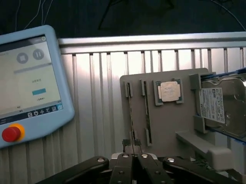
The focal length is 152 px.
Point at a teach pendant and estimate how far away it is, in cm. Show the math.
Pixel: (31, 84)
Edges: (14, 32), (39, 138)
Apparent span = √((39 - 14)² + (138 - 32)²) = 109 px
Actual span ≈ 22.9 cm
Depth = focal length · actual span / apparent span = 152 · 22.9 / 109 = 31.9 cm
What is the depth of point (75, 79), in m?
0.351
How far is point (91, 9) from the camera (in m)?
1.195
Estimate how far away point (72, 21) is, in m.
1.196
